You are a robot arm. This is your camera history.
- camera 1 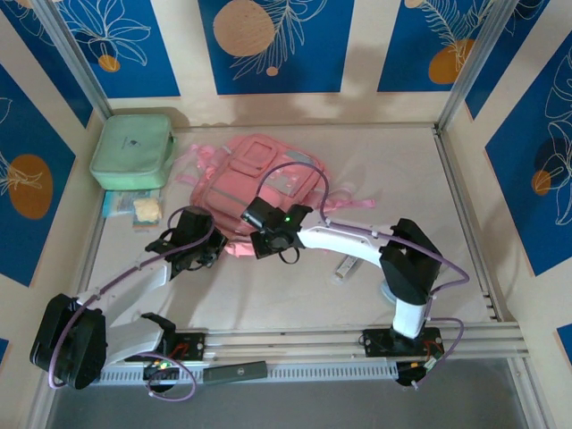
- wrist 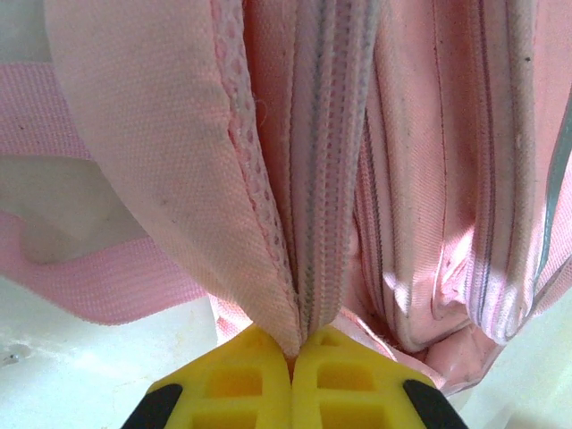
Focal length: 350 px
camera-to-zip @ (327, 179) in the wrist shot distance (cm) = 7.1
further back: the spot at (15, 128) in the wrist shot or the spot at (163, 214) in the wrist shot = spot at (15, 128) in the wrist shot
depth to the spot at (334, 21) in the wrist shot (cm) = 6.1
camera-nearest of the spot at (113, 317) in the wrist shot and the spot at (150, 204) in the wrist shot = spot at (150, 204) in the wrist shot
